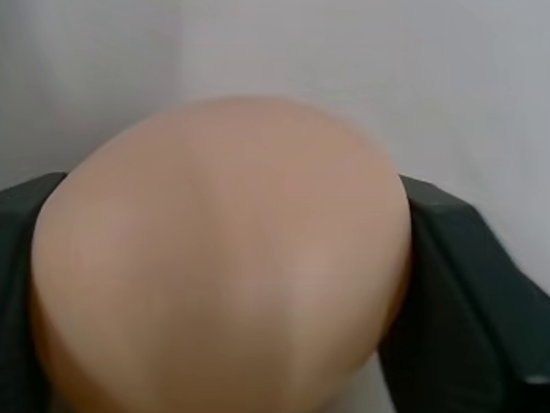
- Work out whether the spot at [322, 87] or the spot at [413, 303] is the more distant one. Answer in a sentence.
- The spot at [322, 87] is more distant.
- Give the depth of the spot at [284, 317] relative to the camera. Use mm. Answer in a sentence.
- The spot at [284, 317] sits about 67 millimetres away.
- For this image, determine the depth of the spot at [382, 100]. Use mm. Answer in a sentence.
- It's 133 millimetres away.
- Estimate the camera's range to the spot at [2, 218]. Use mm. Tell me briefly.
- Around 73 millimetres.
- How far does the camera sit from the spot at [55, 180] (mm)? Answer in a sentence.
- The camera is 84 millimetres from the spot at [55, 180].
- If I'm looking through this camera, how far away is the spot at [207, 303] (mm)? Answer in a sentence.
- The camera is 64 millimetres from the spot at [207, 303].
